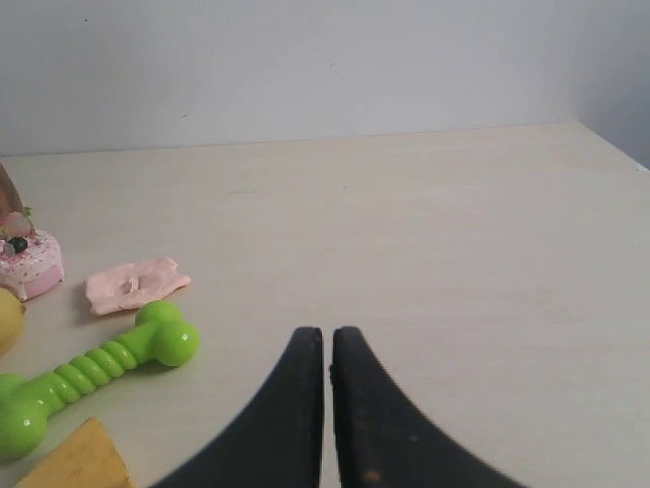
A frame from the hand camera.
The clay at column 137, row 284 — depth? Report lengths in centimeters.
42.7 centimeters.
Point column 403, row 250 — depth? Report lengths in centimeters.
46.4 centimeters.
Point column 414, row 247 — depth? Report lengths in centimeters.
46.7 centimeters.
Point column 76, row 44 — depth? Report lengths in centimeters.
59.7 centimeters.
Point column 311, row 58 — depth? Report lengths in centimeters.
62.6 centimeters.
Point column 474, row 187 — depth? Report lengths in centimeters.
55.9 centimeters.
